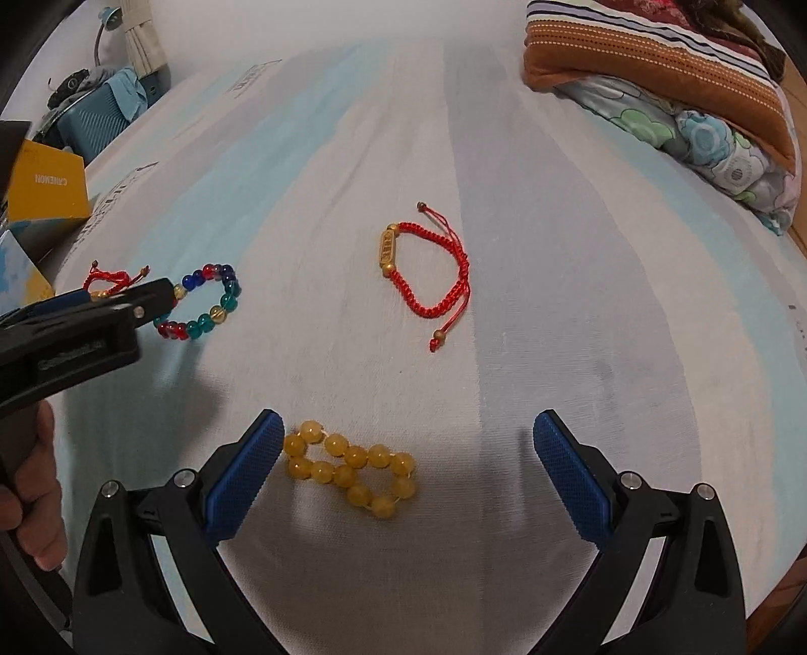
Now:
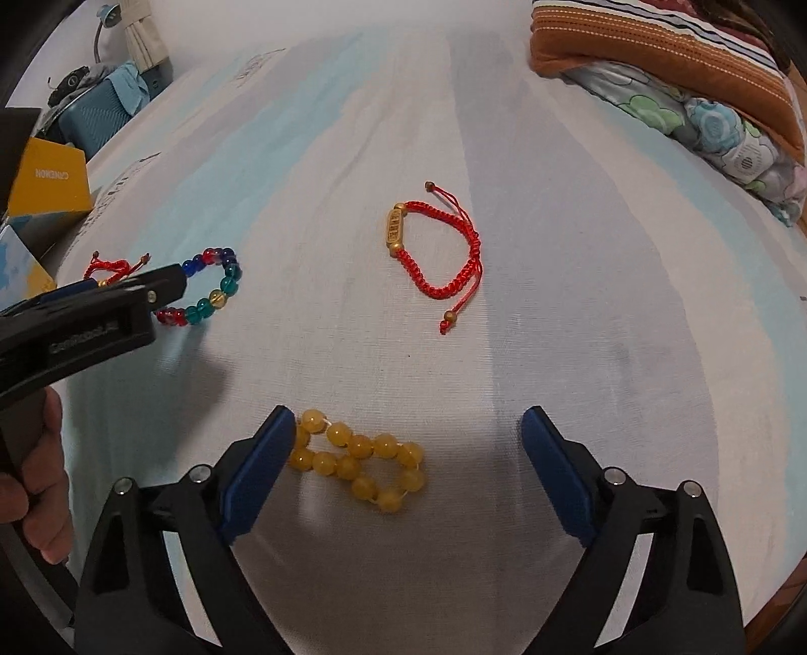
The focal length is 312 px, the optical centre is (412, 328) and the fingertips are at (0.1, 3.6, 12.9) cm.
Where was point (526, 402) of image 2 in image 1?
[510, 417]
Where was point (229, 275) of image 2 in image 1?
[229, 292]
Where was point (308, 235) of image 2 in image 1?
[305, 254]
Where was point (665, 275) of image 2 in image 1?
[649, 291]
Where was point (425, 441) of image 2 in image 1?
[416, 452]
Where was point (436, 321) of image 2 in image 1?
[426, 339]
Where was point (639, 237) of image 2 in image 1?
[625, 253]
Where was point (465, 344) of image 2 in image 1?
[454, 362]
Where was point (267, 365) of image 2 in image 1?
[266, 379]
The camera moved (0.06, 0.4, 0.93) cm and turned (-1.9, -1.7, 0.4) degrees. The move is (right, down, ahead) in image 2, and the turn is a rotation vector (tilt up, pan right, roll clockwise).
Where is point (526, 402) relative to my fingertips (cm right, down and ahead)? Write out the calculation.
Same point in image 1: (510, 417)
Lens distortion: small
With the camera's turn undone = (510, 417) rotated by (1.9, 1.7, -0.4) degrees = (520, 406)
Shift in x = 520 - 526 = -6 px, too small to triangulate
Depth by eye ≈ 12.9 cm
Right of the camera ≈ 5.0 cm
Down from the camera ≈ 3.3 cm
From the fingertips = (right, down, depth) - fingertips = (5.0, 3.3, 12.9) - (0.1, 3.6, 12.9) = (4.9, -0.3, 0.0) cm
Between the fingers? maybe
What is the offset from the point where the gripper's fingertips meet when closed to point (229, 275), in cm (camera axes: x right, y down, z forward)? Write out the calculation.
Same point in image 1: (229, 292)
Lens distortion: significant, but it mostly cancels in the depth
With the camera's turn undone = (229, 292) rotated by (1.9, 1.7, -0.4) degrees = (240, 283)
Shift in x = 240 - 229 = 11 px
Pixels from centre = 240 - 412 = -172 px
Depth = (focal length × move right - pixels from centre × move ahead) / shift = (312 × 0.06 - (-172) × 0.93) / 11 = (18.72 - (-159.96)) / 11 = 178.68 / 11 = 16.2 cm
Right of the camera ≈ -11.0 cm
Down from the camera ≈ -3.2 cm
From the fingertips = (right, down, depth) - fingertips = (-11.0, -3.2, 16.2) - (0.1, 3.6, 12.9) = (-11.1, -6.8, 3.3) cm
Between the fingers? no
